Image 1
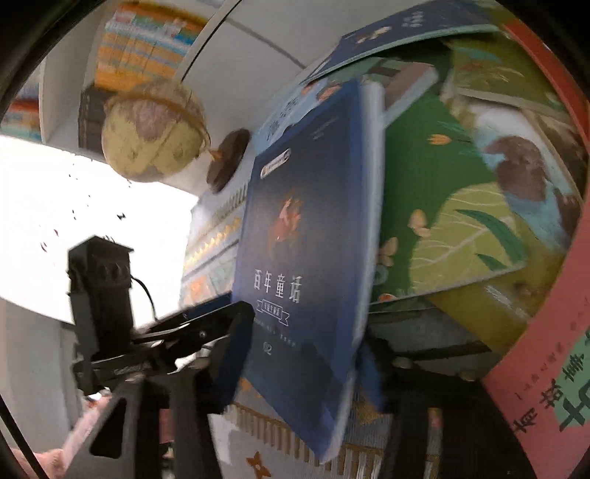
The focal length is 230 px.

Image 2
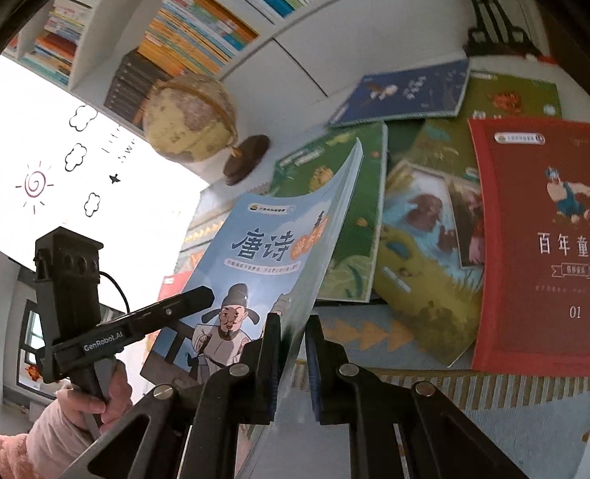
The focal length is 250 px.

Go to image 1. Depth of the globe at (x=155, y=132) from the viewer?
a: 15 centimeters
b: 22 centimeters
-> b
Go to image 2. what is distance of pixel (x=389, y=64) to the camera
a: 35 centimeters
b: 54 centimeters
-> a
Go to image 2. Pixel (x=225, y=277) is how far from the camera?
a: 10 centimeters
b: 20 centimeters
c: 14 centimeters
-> b
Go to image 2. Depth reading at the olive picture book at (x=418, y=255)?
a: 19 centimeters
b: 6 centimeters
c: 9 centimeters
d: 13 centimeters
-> a
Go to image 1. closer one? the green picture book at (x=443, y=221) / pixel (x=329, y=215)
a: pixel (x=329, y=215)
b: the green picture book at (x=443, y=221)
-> b
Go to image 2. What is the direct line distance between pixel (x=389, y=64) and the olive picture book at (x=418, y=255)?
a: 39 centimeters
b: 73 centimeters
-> a
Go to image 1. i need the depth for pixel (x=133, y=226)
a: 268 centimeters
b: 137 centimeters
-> b
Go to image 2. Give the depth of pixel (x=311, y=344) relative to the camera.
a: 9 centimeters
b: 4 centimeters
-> a
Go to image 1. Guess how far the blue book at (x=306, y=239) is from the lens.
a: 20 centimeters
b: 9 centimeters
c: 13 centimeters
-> c
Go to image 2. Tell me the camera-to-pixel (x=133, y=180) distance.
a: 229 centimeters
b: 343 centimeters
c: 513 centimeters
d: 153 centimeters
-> d
